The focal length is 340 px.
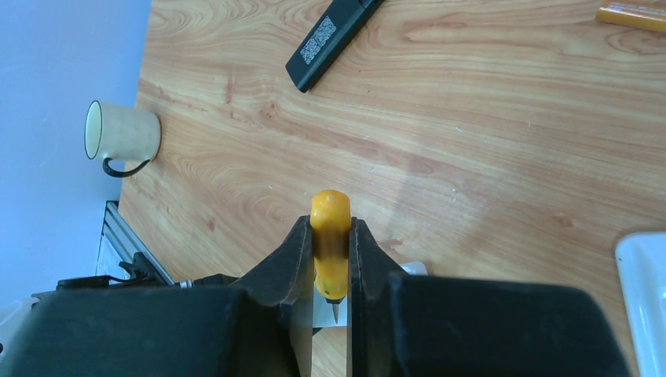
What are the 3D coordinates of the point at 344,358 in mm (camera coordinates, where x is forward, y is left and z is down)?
(279, -12, 143)

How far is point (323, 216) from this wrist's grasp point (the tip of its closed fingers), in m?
0.026

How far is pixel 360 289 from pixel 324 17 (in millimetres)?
273

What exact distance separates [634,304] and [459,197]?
0.326 ft

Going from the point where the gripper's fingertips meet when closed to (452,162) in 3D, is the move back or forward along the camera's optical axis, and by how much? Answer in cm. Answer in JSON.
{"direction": "forward", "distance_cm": 7.7}

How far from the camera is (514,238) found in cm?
19.9

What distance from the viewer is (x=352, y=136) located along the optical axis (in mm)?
284

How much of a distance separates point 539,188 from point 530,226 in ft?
0.075

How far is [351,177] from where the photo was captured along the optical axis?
0.926 ft

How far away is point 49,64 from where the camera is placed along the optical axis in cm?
56.7

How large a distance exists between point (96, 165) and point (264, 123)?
500 millimetres

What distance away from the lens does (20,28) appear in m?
0.530

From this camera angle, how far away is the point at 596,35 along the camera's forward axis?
177mm

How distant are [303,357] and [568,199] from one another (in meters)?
0.172

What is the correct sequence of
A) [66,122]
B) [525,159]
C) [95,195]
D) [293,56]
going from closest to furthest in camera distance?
[525,159] → [293,56] → [66,122] → [95,195]

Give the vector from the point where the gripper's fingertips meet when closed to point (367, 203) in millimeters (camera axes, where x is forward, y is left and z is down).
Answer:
(121, -37, -4)

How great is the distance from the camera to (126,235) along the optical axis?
62.5 cm

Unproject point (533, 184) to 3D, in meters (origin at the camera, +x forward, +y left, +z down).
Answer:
(0.194, -0.118, -0.001)

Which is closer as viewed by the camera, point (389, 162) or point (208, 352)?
point (208, 352)

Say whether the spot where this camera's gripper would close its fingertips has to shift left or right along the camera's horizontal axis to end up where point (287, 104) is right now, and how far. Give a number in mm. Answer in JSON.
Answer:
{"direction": "left", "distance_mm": 37}

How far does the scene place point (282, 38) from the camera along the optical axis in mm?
351

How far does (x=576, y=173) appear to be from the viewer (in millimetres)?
181

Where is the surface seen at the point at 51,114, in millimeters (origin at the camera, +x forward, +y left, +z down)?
(591, 493, -128)

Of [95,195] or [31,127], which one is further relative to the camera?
[95,195]

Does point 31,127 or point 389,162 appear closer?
point 389,162

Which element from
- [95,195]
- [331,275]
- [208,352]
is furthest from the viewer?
[95,195]

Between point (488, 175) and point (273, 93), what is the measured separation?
23.5 centimetres
